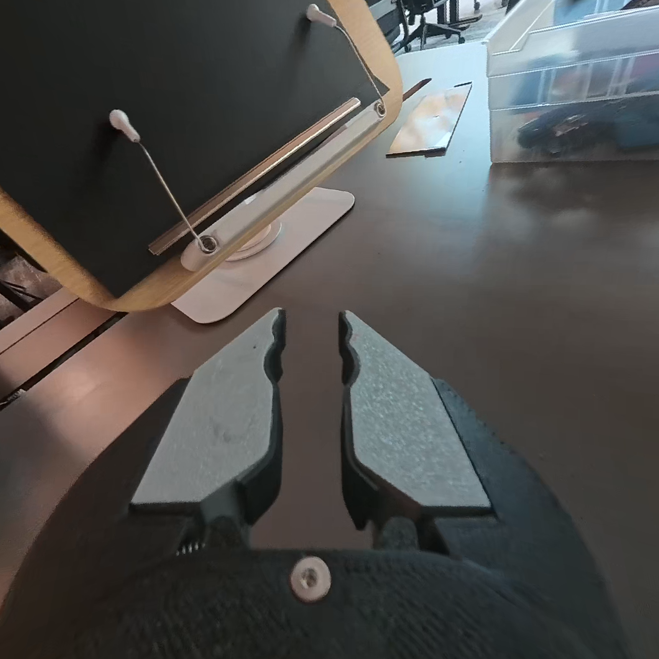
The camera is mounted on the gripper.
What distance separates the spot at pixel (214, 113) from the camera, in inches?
9.3 in
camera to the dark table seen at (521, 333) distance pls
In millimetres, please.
219 mm
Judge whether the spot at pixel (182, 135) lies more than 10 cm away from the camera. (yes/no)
yes
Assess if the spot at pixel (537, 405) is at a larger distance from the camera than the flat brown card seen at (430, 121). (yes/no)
no
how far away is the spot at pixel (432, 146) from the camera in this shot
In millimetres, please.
416 mm
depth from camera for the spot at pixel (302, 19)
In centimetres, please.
27.6 cm
